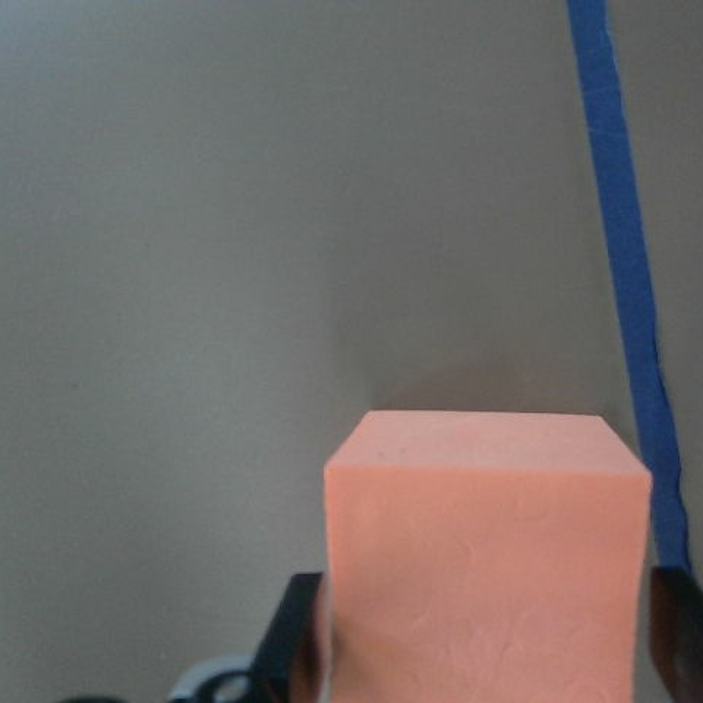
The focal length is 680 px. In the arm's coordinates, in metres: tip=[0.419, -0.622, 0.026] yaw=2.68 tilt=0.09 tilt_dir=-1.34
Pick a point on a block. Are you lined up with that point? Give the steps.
Block: at (488, 530)
Where the gripper would land: (485, 598)
Gap right in the picture ~ 0.001 m
Gap up in the picture ~ 0.026 m
Picture right, in the arm's axes = (cos(yaw), sin(yaw)) = (cos(2.68), sin(2.68)) = (-0.895, 0.445)
Picture up, in the arm's axes = (-sin(yaw), cos(yaw)) = (-0.445, -0.895)
Move = gap right * picture right + gap up * picture up = 0.001 * (-0.895, 0.445) + 0.026 * (-0.445, -0.895) = (-0.012, -0.023) m
New position = tip + move = (0.419, -0.622) + (-0.012, -0.023) = (0.407, -0.645) m
Length of the move = sqrt((-0.012)**2 + (-0.023)**2) = 0.026 m
Lined up (within 0.02 m)? 0.026 >= 0.02, so no
